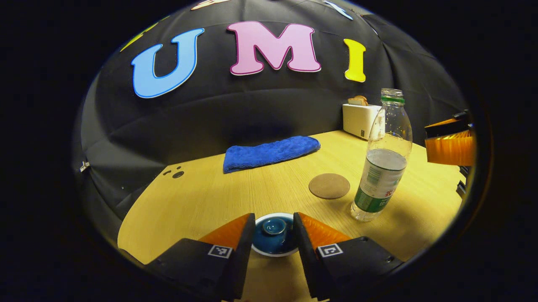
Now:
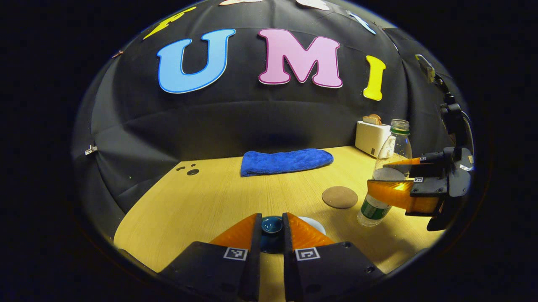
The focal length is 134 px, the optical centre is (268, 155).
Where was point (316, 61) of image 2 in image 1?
[290, 47]
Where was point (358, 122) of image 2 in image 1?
[343, 105]
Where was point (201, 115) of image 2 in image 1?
[178, 116]
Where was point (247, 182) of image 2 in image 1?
[230, 179]
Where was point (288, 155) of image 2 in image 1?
[272, 146]
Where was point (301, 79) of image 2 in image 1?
[276, 66]
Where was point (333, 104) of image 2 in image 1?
[314, 89]
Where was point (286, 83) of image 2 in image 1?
[260, 72]
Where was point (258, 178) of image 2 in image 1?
[241, 173]
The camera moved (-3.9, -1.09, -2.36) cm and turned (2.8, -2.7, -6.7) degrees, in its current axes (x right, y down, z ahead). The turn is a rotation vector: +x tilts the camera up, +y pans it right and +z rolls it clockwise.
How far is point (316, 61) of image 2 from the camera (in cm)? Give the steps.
In image 1: (290, 47)
Lens distortion: too large to triangulate
Depth ~ 37.0 cm
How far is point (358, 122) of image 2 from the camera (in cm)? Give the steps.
In image 1: (343, 105)
Lens distortion: too large to triangulate
Depth ~ 53.8 cm
